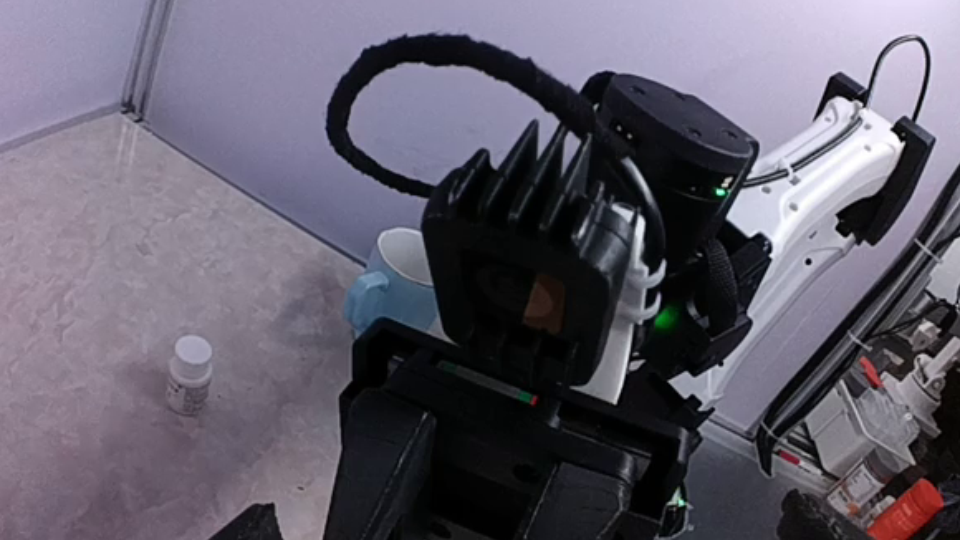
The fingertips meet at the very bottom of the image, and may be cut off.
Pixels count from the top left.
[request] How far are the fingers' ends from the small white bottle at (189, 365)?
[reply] 14.4 inches
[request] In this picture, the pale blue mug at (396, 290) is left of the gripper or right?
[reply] left
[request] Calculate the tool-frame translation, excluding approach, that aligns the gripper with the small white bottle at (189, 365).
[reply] left by 9.4 inches / down by 5.8 inches
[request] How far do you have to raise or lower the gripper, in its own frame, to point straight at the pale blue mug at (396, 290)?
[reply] down by 6.4 inches
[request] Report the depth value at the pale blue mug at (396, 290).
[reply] 19.5 inches
